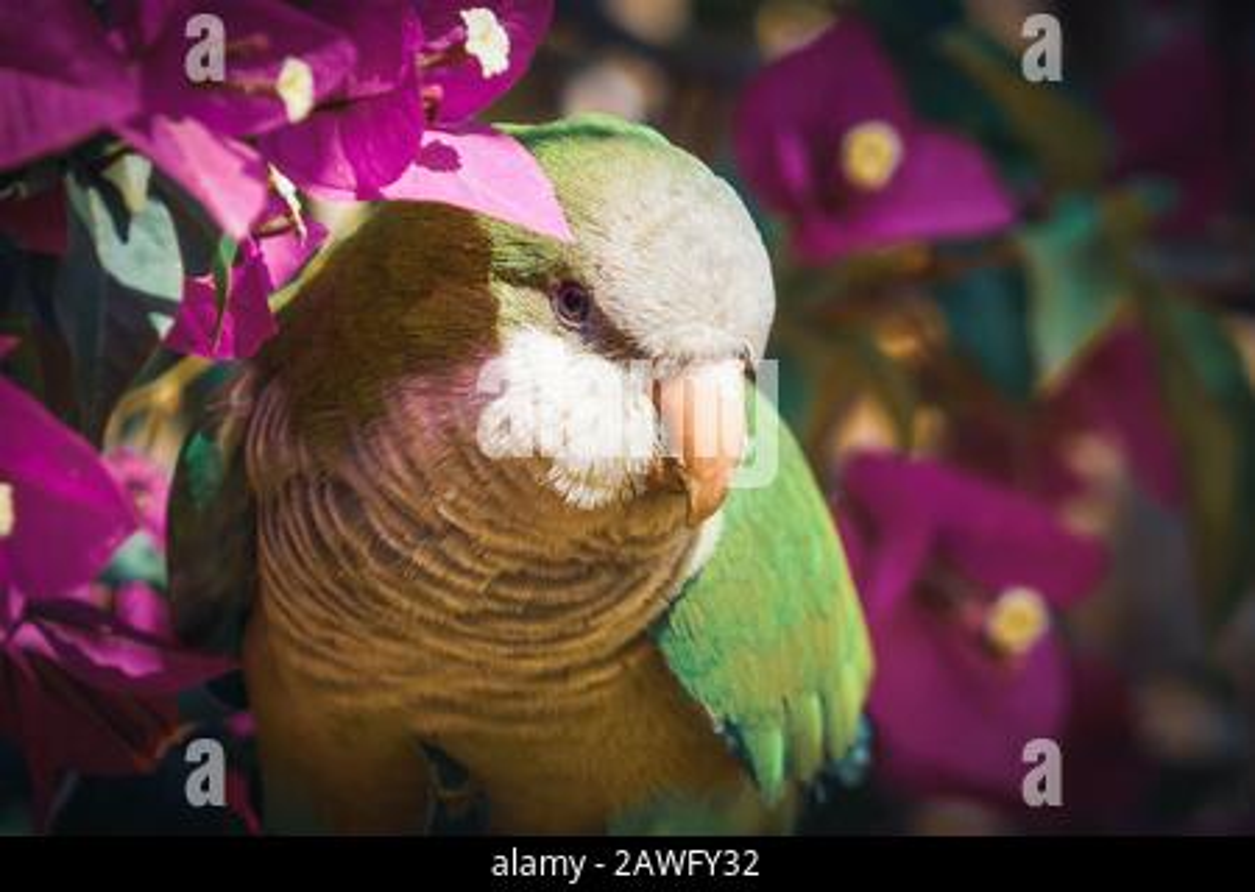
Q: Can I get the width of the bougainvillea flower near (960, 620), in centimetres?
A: Just about 3.7 centimetres.
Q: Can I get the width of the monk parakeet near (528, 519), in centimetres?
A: Just about 9.1 centimetres.
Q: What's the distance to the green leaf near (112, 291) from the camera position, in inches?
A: I'd estimate 13.0 inches.
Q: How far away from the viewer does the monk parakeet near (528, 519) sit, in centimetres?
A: Roughly 34.8 centimetres from the viewpoint.
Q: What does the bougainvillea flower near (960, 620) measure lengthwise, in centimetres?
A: around 5.4 centimetres
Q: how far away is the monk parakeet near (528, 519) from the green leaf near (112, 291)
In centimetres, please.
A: Around 5.9 centimetres, point to point.
